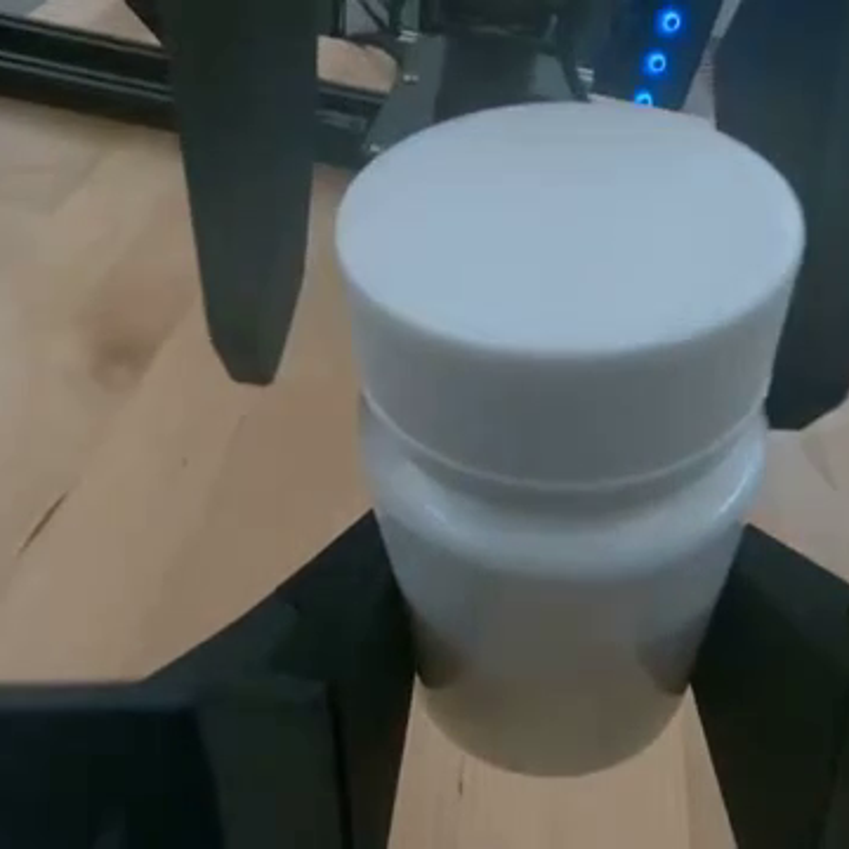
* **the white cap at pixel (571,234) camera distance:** 6.2 cm
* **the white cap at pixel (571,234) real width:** 3.3 cm
